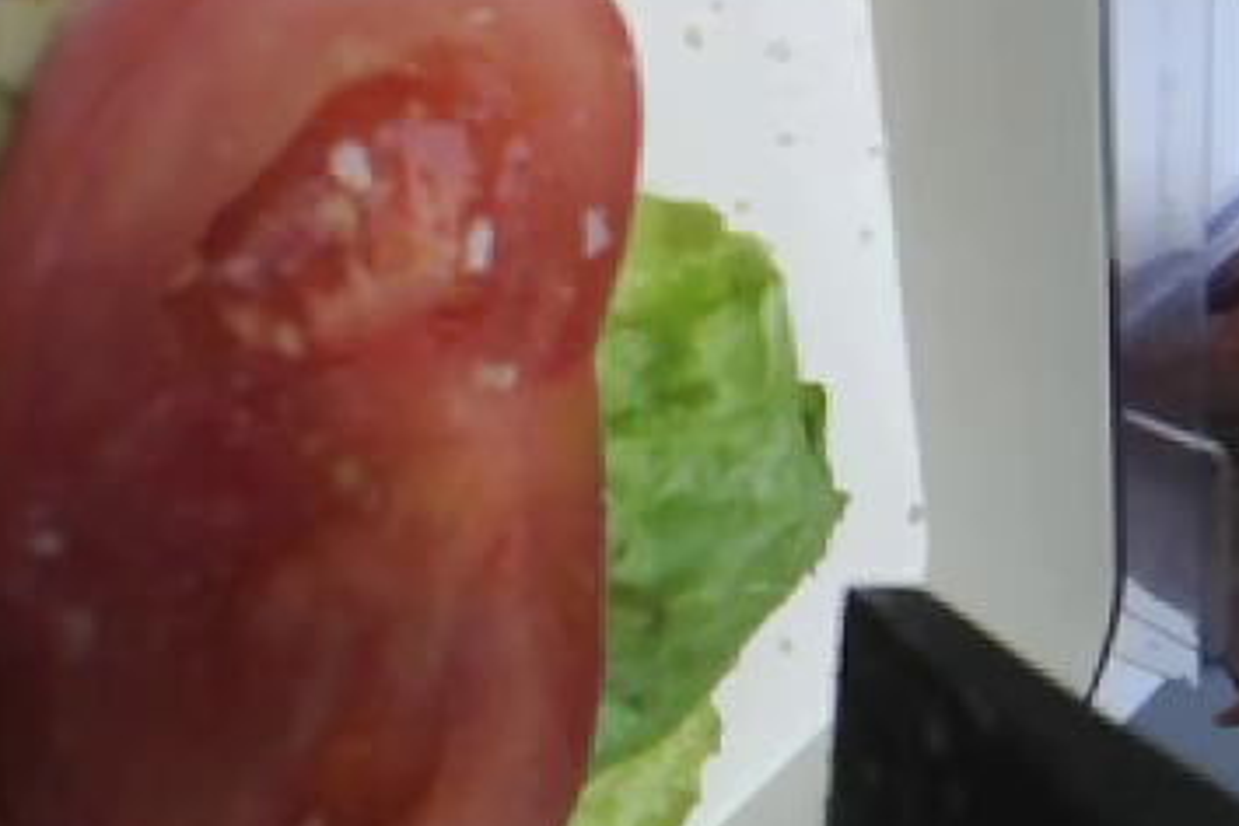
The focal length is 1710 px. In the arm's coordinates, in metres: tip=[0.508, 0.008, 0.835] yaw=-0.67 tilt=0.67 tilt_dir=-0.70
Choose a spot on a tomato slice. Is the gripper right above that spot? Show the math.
Tomato slice: pixel (306, 453)
Spot straight below the gripper: (279, 634)
Gap right in the image ~ 0.006 m
Gap up in the image ~ 0.012 m
Image right, in the arm's axes = (cos(yaw), sin(yaw)) = (cos(-0.67), sin(-0.67)) = (0.784, -0.621)
Image up, in the arm's axes = (-sin(yaw), cos(yaw)) = (0.621, 0.784)
Move = gap right * image right + gap up * image up = 0.006 * (0.784, -0.621) + 0.012 * (0.621, 0.784) = (0.012, 0.006) m
New position = tip + move = (0.508, 0.008) + (0.012, 0.006) = (0.520, 0.014) m
Distance to move = sqrt(0.012**2 + 0.006**2) = 0.013 m
Lined up (within 0.02 m)? 0.013 < 0.02, so yes
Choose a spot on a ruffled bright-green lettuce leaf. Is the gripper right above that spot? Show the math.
Ruffled bright-green lettuce leaf: pixel (705, 453)
Spot straight below the gripper: (279, 634)
Gap right in the image ~ 0.056 m
Gap up in the image ~ -0.004 m
Image right, in the arm's axes = (cos(yaw), sin(yaw)) = (cos(-0.67), sin(-0.67)) = (0.784, -0.621)
Image up, in the arm's axes = (-sin(yaw), cos(yaw)) = (0.621, 0.784)
Move = gap right * image right + gap up * image up = 0.056 * (0.784, -0.621) + (-0.004) * (0.621, 0.784) = (0.041, -0.038) m
New position = tip + move = (0.508, 0.008) + (0.041, -0.038) = (0.549, -0.030) m
Distance to move = sqrt(0.041**2 + (-0.038)**2) = 0.056 m
Lined up (within 0.02 m)? 0.056 >= 0.02, so no
